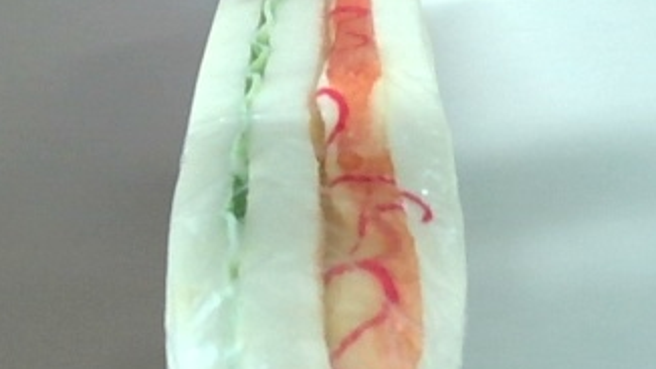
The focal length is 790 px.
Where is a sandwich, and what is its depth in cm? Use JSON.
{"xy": [317, 293], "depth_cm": 12.0}
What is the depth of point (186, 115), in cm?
27.3
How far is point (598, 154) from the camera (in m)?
0.275
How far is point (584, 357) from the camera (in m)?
0.288
